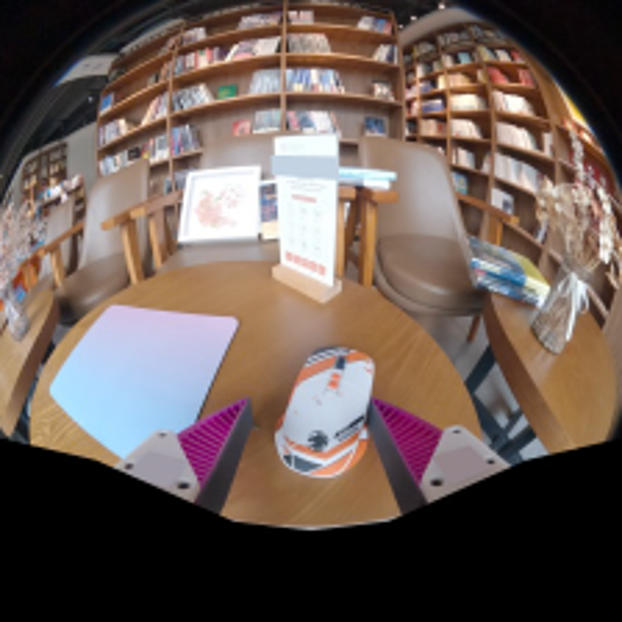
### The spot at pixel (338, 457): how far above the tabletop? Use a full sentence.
Measured up from the tabletop, the spot at pixel (338, 457) is at 1.3 inches.

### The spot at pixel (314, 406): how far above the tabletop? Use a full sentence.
The spot at pixel (314, 406) is 2.4 inches above the tabletop.

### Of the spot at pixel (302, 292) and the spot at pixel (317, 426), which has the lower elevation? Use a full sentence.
Of the spot at pixel (302, 292) and the spot at pixel (317, 426), the spot at pixel (302, 292) is lower.

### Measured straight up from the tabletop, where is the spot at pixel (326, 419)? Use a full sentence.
Relative to the tabletop, the height of the spot at pixel (326, 419) is 2.3 inches.

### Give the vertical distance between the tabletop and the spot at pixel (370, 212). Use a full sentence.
The spot at pixel (370, 212) is 1.2 inches above the tabletop.

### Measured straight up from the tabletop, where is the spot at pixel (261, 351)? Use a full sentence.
Relative to the tabletop, the height of the spot at pixel (261, 351) is 0.0 inches.

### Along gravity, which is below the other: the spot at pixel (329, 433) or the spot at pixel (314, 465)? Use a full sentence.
Of the spot at pixel (329, 433) and the spot at pixel (314, 465), the spot at pixel (314, 465) is lower.

